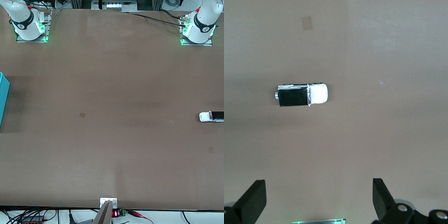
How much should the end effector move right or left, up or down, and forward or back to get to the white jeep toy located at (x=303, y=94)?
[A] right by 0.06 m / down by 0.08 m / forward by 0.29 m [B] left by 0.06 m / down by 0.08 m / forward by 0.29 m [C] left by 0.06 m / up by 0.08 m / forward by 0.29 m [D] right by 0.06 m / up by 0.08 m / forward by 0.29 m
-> C
